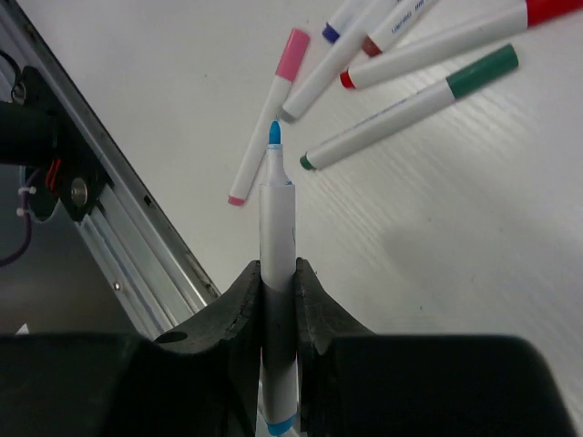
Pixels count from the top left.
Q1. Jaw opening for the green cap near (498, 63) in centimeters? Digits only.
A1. 1.1

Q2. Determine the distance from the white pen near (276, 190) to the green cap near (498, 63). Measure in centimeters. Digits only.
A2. 12.7

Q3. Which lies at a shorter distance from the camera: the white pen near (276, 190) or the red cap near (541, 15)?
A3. white pen

